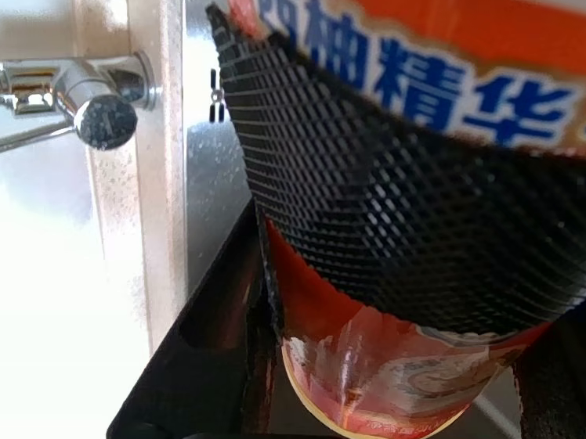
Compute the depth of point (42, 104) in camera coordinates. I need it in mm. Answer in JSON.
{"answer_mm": 417}

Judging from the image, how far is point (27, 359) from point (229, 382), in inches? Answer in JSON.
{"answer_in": 23.2}

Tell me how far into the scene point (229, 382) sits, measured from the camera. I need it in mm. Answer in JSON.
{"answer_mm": 85}

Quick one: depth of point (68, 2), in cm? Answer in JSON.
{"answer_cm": 43.9}

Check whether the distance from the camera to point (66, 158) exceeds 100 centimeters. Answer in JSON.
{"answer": false}

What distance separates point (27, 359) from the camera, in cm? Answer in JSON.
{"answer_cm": 58.8}

